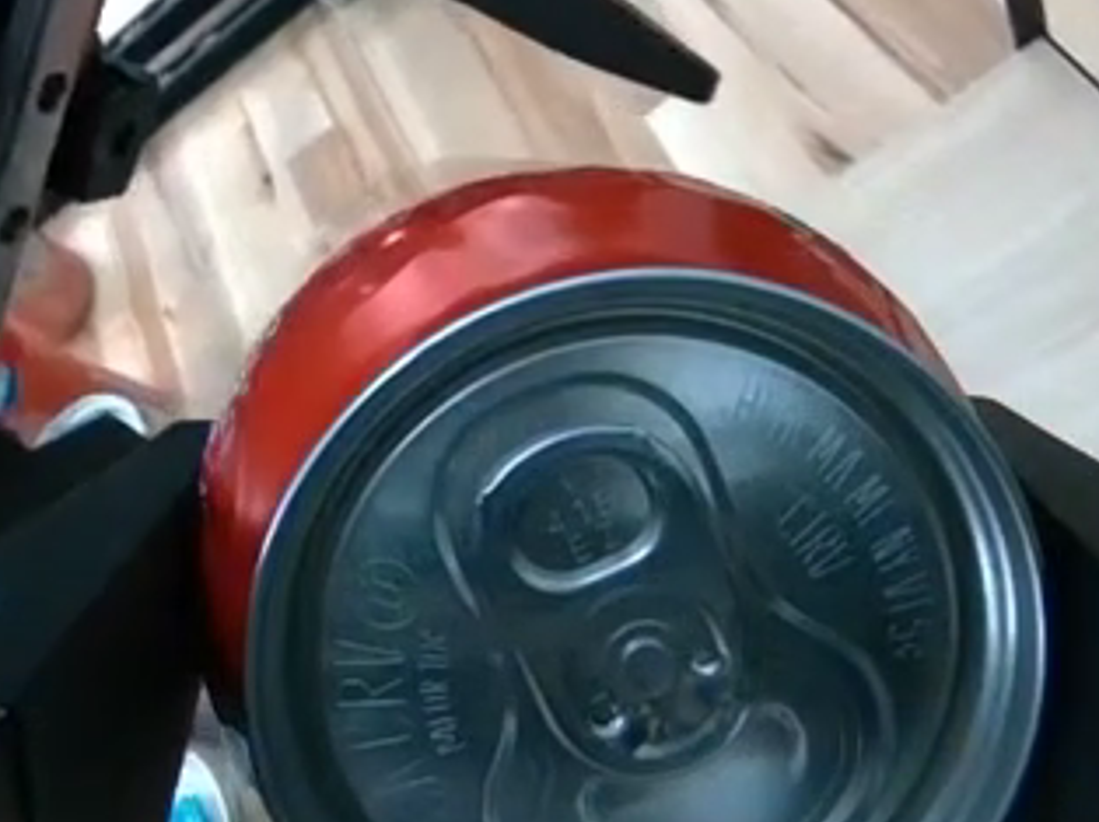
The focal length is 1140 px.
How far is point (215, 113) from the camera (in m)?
0.659
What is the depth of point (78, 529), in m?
0.079
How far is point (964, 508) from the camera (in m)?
0.074
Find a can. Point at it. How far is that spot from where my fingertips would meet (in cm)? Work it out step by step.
Where the fingertips would meet: pixel (500, 476), depth ≈ 11.0 cm
Can: pixel (624, 568), depth ≈ 7.7 cm
Forward = object depth − fingertip depth = 7.7 − 11.0 = -3.3 cm
Right of the fingertips ≈ 0.5 cm
Down from the fingertips ≈ 0.1 cm
Distance = √(forward² + right² + down²) = √((-3.3)² + 0.5² + 0.1²) = 3.3 cm
